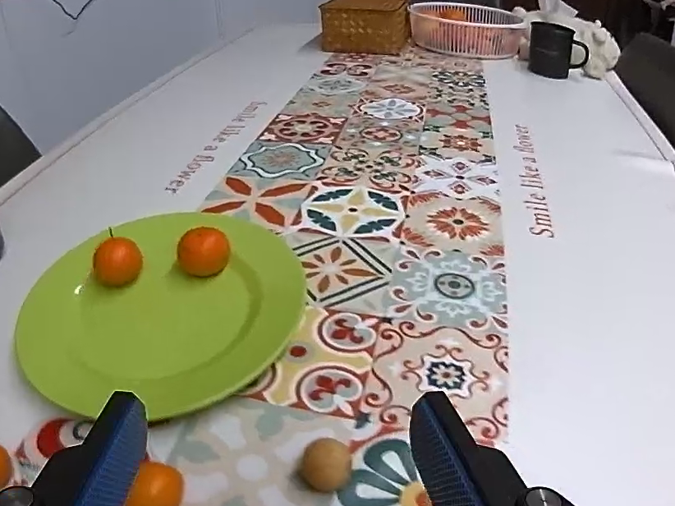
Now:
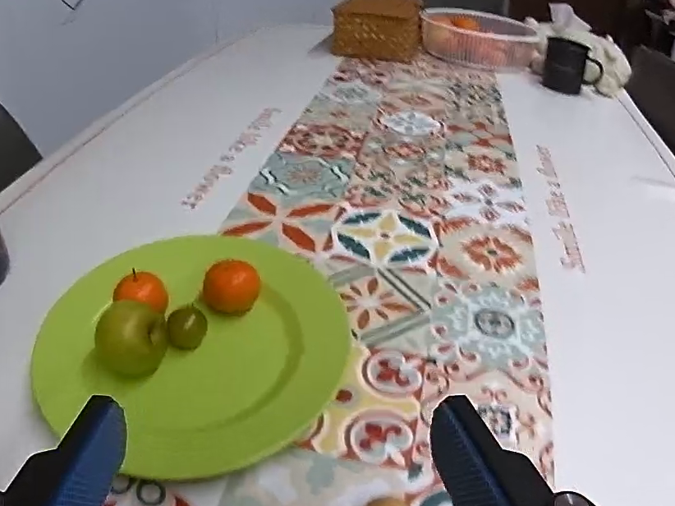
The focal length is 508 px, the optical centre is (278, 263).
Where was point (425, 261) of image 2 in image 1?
[390, 231]
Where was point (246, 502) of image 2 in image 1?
[198, 447]
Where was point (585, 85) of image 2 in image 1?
[573, 68]
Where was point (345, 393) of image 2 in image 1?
[299, 349]
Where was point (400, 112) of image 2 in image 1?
[381, 99]
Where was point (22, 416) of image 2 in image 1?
[6, 373]
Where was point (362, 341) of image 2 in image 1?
[320, 303]
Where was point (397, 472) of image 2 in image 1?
[344, 421]
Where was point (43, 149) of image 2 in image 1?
[42, 148]
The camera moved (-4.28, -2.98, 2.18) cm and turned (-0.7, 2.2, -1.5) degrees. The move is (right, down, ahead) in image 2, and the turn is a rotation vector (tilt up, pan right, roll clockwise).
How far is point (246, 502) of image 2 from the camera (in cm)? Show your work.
In image 1: (198, 447)
Lens distortion: too large to triangulate
Depth: about 25.8 cm
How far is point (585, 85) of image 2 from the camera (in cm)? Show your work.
In image 1: (573, 68)
Lens distortion: too large to triangulate
Depth: about 81.3 cm
